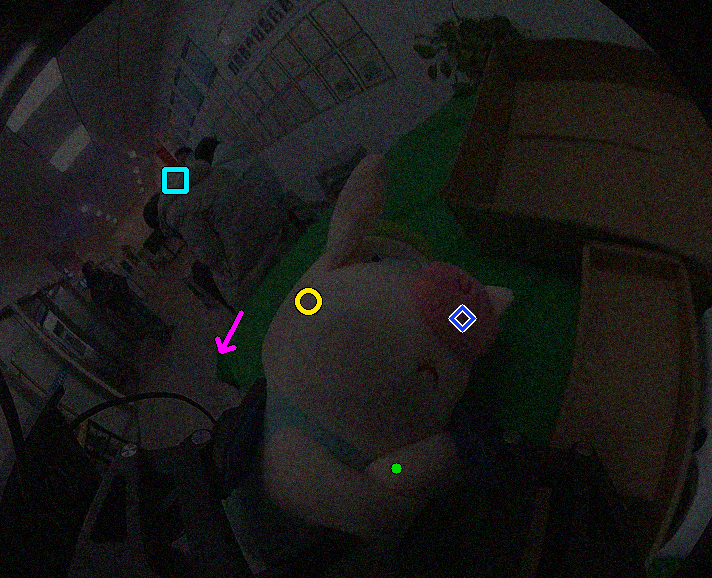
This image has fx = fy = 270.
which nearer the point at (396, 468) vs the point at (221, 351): point at (396, 468)
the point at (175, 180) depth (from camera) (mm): 1057
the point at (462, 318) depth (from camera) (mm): 87
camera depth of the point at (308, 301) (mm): 92
